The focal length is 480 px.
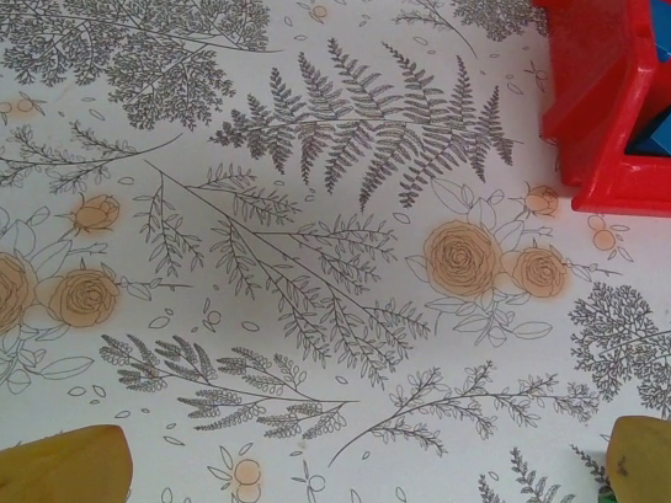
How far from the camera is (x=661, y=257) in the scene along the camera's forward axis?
0.810 ft

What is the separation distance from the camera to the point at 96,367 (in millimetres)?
207

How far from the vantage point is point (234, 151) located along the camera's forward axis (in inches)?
9.59

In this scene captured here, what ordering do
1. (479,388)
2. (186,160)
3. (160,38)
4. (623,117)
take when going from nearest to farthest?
(623,117) → (479,388) → (186,160) → (160,38)

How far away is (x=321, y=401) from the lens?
210 millimetres

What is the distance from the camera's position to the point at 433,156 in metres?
0.253

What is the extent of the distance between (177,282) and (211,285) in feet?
0.049

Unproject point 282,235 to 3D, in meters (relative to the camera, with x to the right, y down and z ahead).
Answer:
(-0.025, -0.007, 0.233)

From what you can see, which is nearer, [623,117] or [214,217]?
[623,117]

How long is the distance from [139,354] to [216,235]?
0.206 ft

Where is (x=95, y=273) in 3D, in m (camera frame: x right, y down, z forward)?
(-0.108, 0.010, 0.219)

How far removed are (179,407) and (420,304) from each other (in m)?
0.117

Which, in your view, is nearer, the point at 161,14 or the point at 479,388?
the point at 479,388

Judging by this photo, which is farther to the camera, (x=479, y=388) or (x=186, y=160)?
(x=186, y=160)

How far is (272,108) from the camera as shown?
0.253 m

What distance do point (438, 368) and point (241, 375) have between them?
9.0cm

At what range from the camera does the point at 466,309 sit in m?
0.229

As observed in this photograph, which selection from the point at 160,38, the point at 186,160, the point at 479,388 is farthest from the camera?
the point at 160,38

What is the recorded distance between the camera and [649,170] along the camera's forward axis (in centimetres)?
20.9

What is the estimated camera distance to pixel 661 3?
25.4 centimetres

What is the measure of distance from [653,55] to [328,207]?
151mm

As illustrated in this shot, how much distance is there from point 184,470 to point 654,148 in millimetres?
267

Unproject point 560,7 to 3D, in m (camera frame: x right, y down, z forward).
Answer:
(0.131, -0.141, 0.275)
